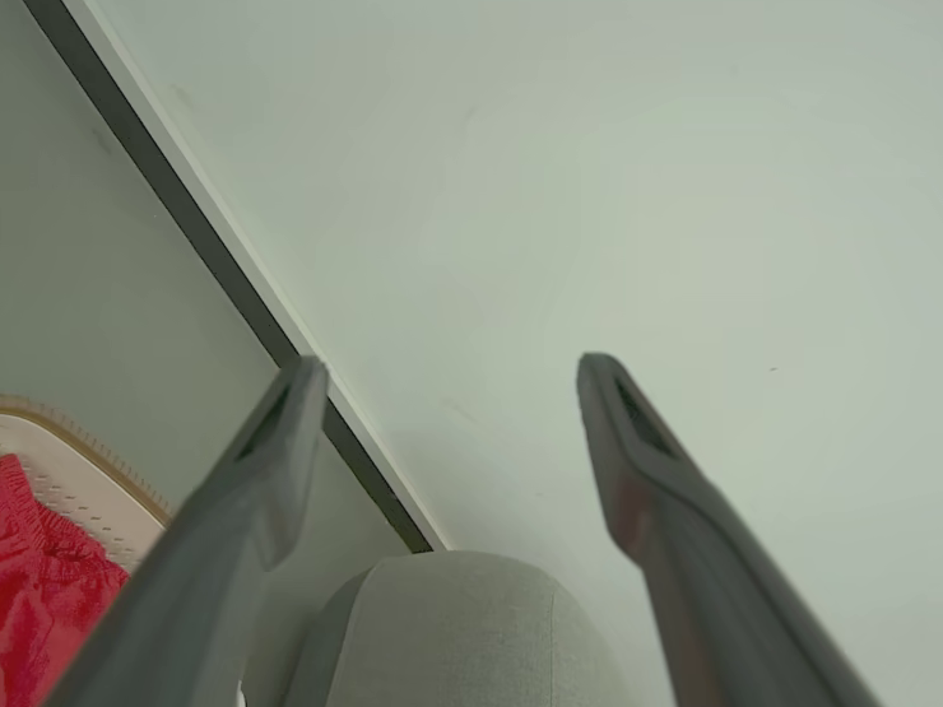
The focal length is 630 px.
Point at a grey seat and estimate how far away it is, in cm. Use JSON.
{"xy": [456, 657], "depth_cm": 59.9}
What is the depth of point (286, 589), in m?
0.74
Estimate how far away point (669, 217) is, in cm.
65.4
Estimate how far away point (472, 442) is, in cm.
88.8
